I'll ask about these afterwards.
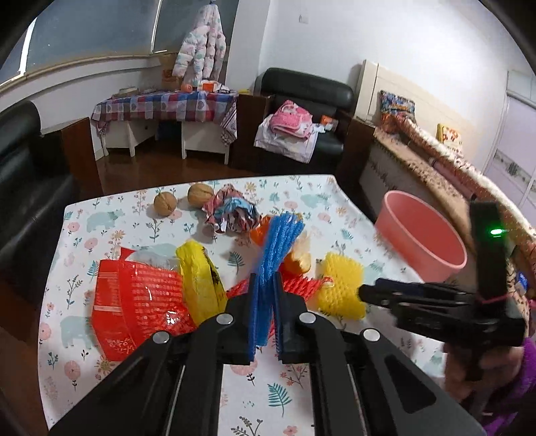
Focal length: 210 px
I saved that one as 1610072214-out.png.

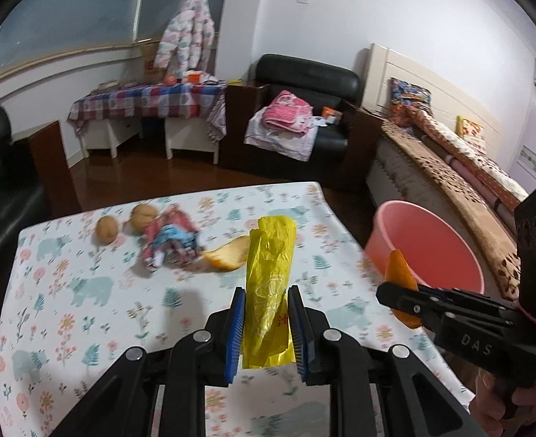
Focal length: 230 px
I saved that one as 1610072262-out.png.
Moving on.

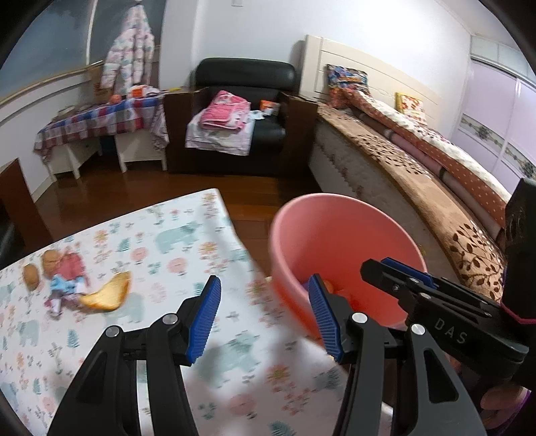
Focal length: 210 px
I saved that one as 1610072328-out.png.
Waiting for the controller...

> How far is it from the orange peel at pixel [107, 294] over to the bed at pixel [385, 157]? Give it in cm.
Approximately 82.7 cm.
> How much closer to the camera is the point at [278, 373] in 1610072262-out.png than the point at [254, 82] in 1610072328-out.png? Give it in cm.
113.0 cm.
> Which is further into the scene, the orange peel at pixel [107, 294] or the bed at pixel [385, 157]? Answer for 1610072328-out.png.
The bed.
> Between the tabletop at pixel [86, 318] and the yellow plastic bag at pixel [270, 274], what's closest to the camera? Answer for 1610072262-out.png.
The yellow plastic bag.
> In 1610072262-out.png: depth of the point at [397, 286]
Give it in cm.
Approximately 14.6 cm.
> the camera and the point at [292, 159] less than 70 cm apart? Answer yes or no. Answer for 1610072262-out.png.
No.
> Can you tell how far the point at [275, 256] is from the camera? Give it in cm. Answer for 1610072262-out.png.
Approximately 12.8 cm.
